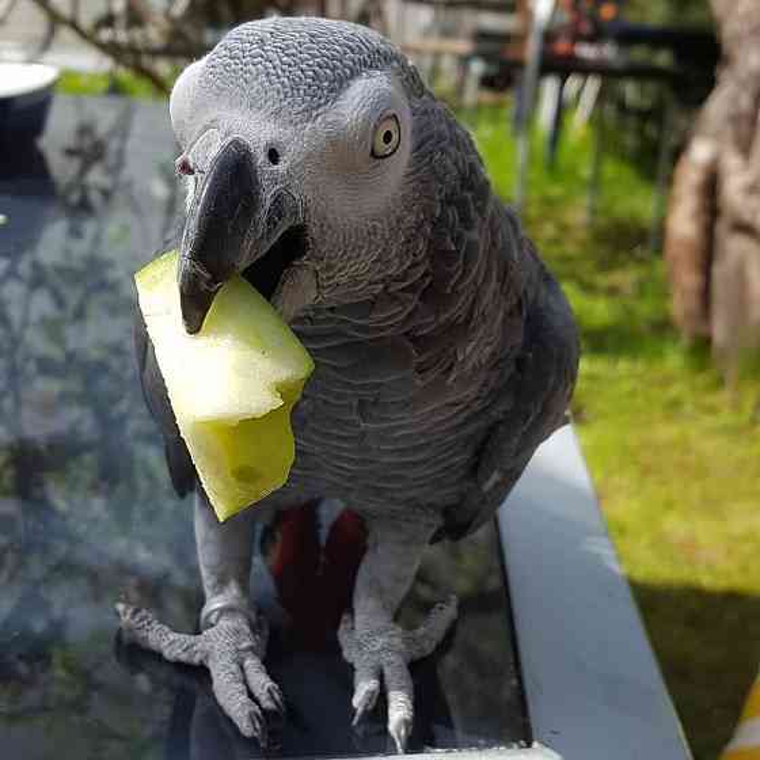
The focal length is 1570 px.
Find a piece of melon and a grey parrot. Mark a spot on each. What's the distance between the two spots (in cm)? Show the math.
Piece of melon: pixel (227, 384), depth ≈ 40.4 cm
Grey parrot: pixel (368, 322), depth ≈ 45.2 cm
Gap in the image plane ≈ 4.0 cm
Depth gap = 45.2 - 40.4 = 4.8 cm
Straight-line distance = sqrt(gap in the image plane^2 + depth gap^2) = sqrt(4.0^2 + 4.8^2) = 6.2 cm
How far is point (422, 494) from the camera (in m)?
0.533
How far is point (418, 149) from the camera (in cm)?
43.4
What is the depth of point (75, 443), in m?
0.654
